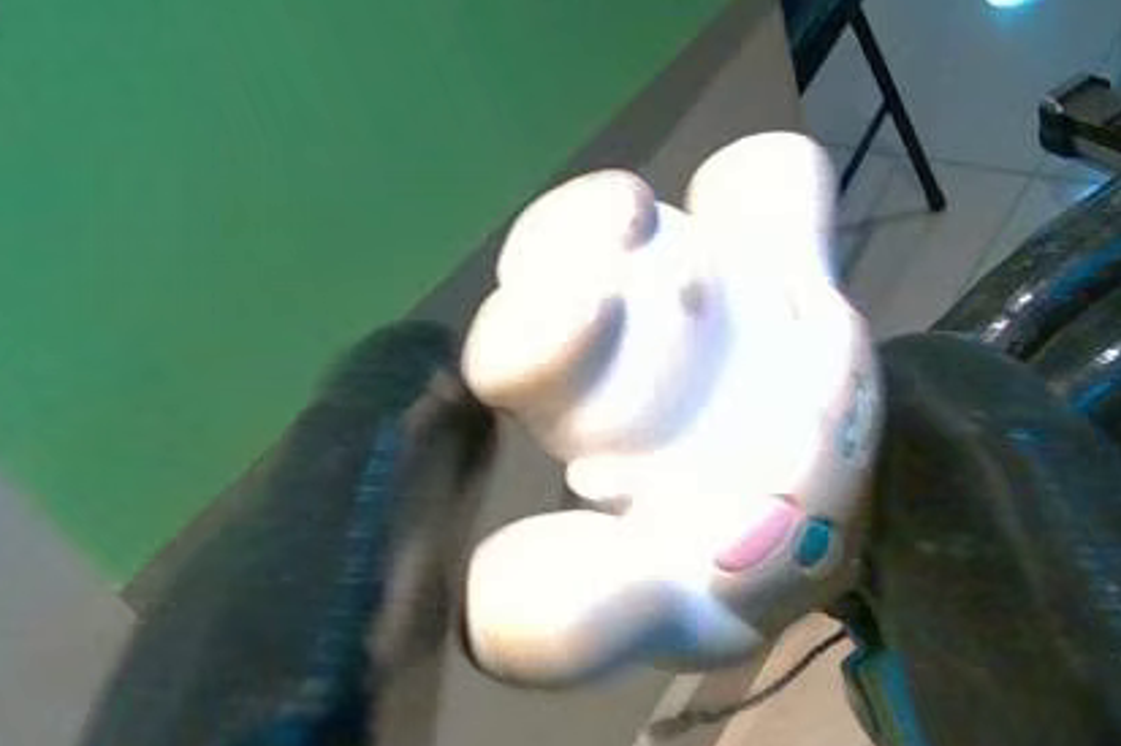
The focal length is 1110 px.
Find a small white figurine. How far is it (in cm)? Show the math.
Position in the image: (685, 356)
Endpoints: (671, 208), (675, 666)
Span in pixels = √((675 - 671)² + (666 - 208)²) = 458 px
Actual span ≈ 3.7 cm
Distance from the camera = focal length · actual span / span in pixels = 1110 · 3.7 / 458 = 9.0 cm
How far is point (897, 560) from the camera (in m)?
0.085
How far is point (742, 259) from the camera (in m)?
0.096
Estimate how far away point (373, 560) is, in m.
0.067
